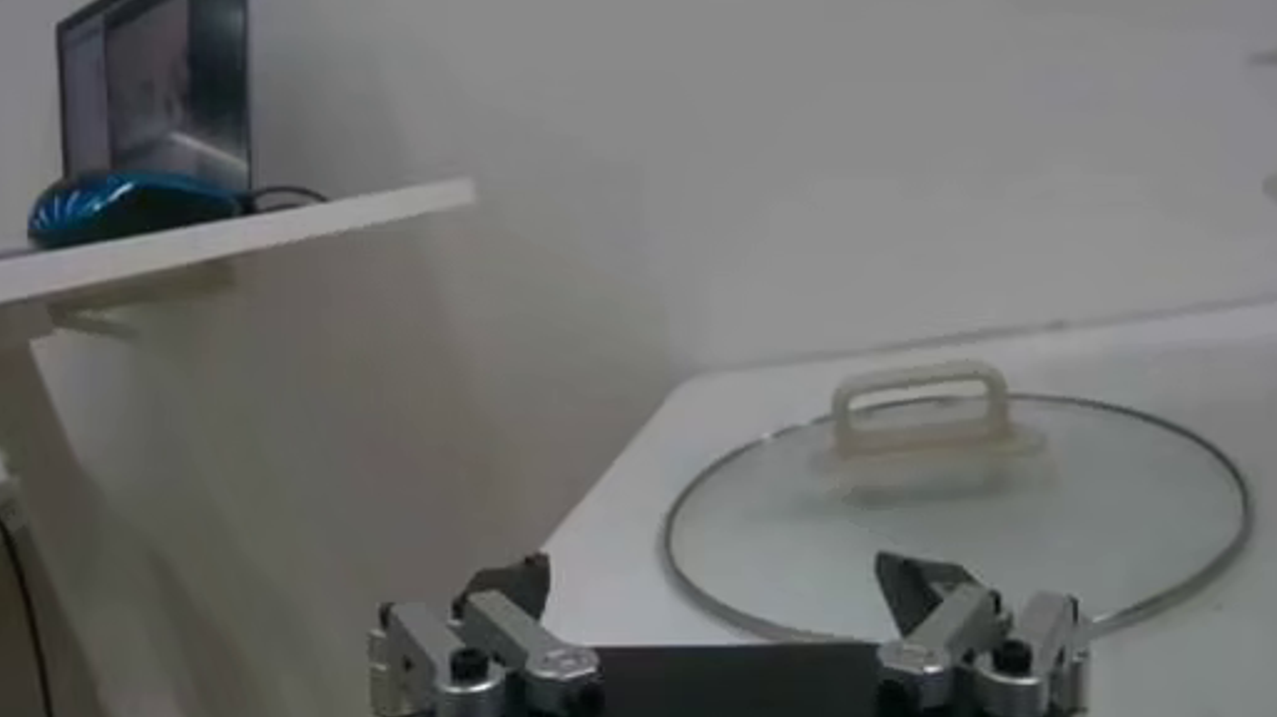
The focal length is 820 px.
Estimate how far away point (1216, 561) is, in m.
0.321
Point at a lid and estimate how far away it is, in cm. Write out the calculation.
Pixel: (1049, 491)
Edge pixels: (672, 507), (1249, 493)
Apparent size = √((1249 − 672)² + (507 − 493)²) = 577 px
Physical size ≈ 28.7 cm
Depth = focal length × physical size / apparent size = 820 × 28.7 / 577 = 40.8 cm
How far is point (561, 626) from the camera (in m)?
0.389
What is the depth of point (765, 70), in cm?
68.8
